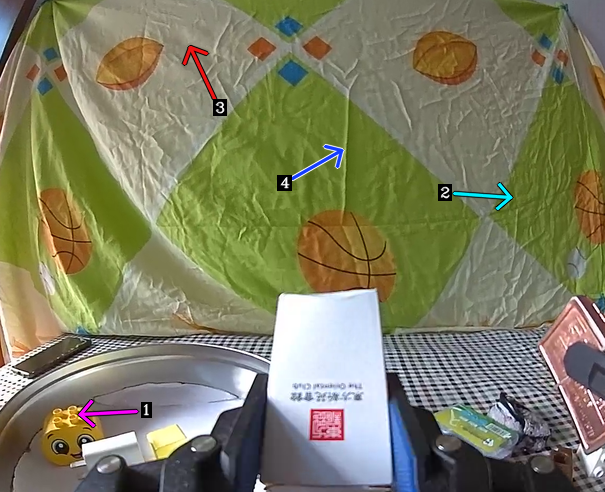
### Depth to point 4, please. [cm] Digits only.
48.1

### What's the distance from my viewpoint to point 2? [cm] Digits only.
48.6

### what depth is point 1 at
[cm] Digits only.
20.4

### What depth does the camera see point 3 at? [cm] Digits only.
46.6

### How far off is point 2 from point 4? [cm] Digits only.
30.9

